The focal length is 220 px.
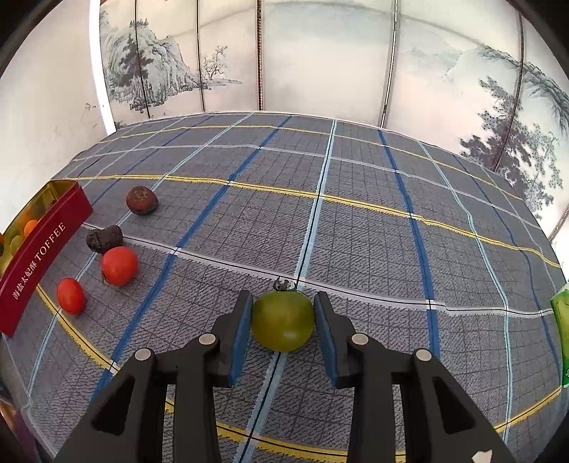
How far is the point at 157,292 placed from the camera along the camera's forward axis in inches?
5.62

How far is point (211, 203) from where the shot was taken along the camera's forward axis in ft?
0.709

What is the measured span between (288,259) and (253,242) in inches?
1.33

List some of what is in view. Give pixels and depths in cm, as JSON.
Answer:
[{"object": "worktop", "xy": [356, 214], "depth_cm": 20.8}]

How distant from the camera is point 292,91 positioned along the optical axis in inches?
27.77

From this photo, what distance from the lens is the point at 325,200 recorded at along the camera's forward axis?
0.725 ft

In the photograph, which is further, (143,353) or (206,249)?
(206,249)

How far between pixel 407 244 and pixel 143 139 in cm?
56.4

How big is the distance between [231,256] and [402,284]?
13.7cm

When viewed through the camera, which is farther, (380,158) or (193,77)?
(193,77)

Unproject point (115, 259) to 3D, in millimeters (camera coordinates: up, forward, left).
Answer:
(-13, 132, 130)

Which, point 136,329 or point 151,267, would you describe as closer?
point 136,329

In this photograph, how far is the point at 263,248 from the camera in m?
0.176

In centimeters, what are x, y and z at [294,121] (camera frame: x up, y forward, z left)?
(26.1, 42.2, -2.4)

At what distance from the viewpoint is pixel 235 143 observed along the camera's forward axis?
33.1 cm

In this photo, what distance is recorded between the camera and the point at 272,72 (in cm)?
66.3

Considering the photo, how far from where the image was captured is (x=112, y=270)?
128 mm

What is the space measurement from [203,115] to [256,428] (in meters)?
0.646
